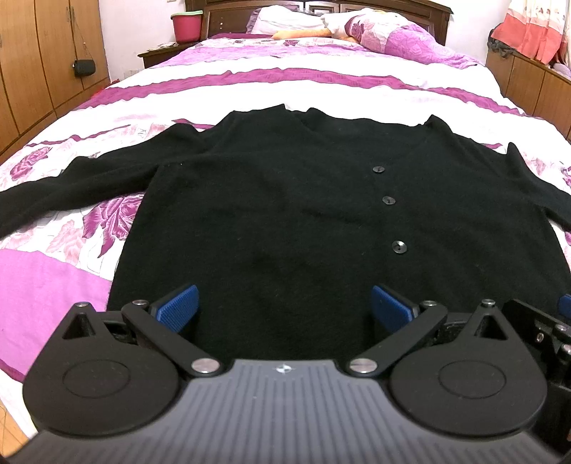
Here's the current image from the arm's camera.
Depth of the black buttoned cardigan at (285, 199) from the viewer (mm)? Answer: 227 mm.
Find a pink bucket. Give the pixel, then the depth in mm. Answer: (186, 26), 1477 mm
How far off is the point at (506, 172) from whoever took this picture (mm)? Answer: 272 mm.
